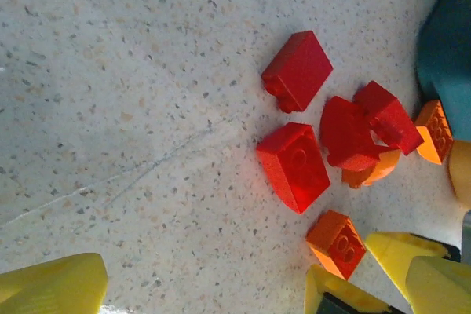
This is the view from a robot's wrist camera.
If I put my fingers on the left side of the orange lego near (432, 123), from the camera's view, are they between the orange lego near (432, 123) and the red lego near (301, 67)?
Yes.
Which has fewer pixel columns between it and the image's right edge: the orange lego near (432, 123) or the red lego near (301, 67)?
The orange lego.
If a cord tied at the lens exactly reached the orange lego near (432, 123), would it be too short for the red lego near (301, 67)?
No.
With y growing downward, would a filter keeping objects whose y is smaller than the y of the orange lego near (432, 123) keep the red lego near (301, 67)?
Yes.
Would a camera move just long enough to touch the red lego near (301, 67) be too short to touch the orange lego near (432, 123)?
Yes.
